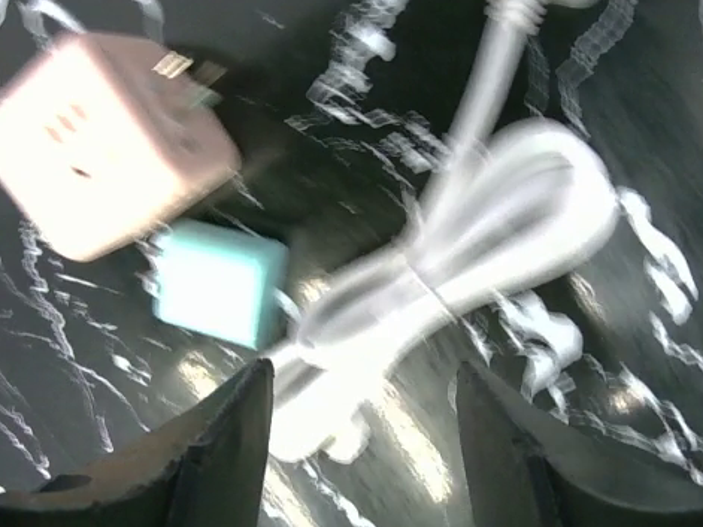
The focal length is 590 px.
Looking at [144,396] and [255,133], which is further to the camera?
[144,396]

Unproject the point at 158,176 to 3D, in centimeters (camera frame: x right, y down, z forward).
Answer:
(-6.1, -2.7, 18.9)

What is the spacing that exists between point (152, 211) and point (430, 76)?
4.29 inches

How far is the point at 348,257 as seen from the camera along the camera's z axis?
0.797 ft

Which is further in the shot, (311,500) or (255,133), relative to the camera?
(311,500)

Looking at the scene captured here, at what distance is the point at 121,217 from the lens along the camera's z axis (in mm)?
196

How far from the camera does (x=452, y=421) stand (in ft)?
0.83

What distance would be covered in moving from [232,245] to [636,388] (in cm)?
17.3

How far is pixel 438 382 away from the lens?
25.0 cm

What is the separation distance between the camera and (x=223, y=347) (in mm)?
269

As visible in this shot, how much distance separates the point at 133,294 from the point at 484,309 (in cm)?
15.8

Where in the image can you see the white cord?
[469,267]

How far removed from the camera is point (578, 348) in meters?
0.23

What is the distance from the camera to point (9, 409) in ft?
1.02

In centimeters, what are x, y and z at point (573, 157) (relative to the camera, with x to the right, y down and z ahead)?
(7.2, -3.4, 18.7)

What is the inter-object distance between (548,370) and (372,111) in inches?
4.97

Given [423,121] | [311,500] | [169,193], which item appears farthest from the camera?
[311,500]

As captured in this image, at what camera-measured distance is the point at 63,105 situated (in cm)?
18.8
